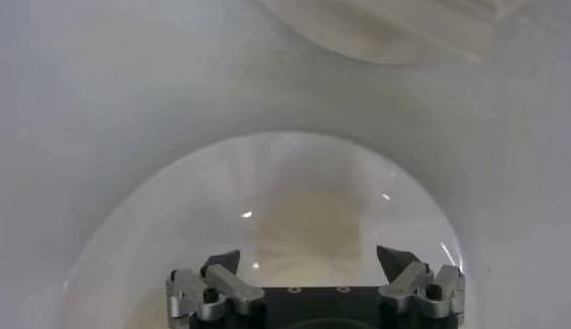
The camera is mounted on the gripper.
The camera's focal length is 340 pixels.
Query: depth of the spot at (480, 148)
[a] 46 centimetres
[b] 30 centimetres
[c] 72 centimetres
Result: b
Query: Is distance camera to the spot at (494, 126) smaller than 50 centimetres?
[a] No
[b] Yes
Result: b
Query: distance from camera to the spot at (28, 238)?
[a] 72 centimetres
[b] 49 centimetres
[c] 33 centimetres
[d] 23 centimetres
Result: d
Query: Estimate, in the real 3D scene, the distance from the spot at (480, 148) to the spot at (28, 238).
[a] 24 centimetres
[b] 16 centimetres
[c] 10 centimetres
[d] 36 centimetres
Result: d
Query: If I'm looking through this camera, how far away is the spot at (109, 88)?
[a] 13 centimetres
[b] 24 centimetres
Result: b
